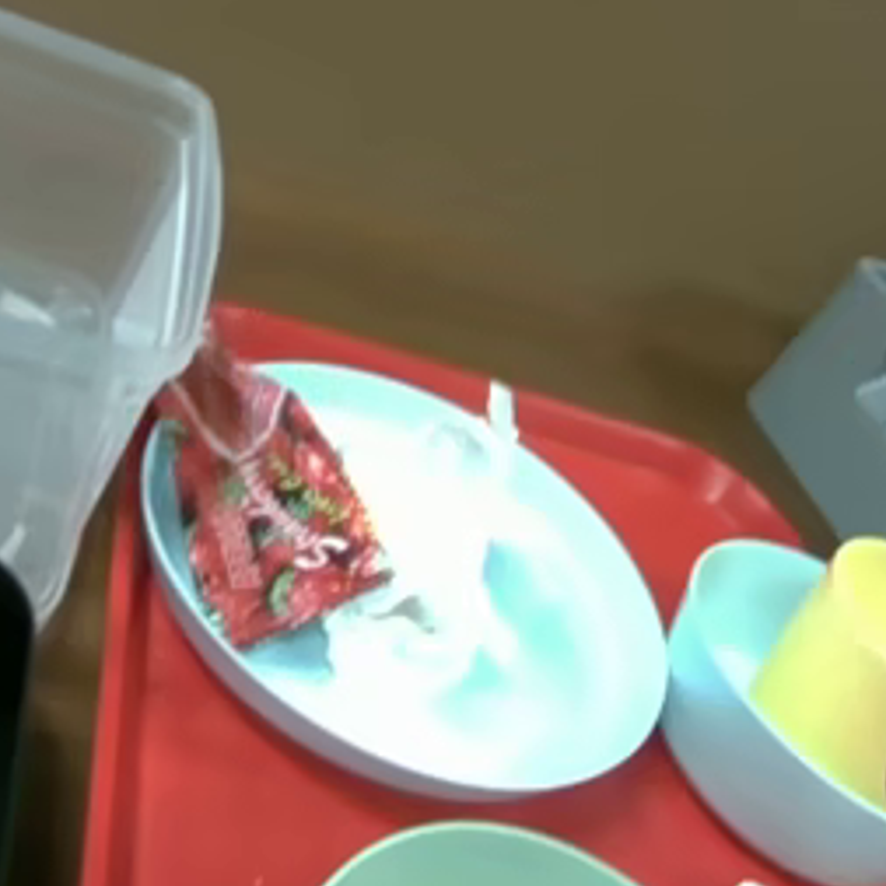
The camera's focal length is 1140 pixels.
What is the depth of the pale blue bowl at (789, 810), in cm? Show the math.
Real size ≈ 10.6 cm
Edges: (714, 549), (809, 879)
Size in pixels = √((809 − 714)² + (879 − 549)²) = 343 px
Distance = focal length × real size ÷ size in pixels = 1140 × 10.6 ÷ 343 = 35.2 cm
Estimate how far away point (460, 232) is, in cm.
66.1
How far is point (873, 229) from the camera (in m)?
0.69
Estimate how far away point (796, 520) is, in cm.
54.8
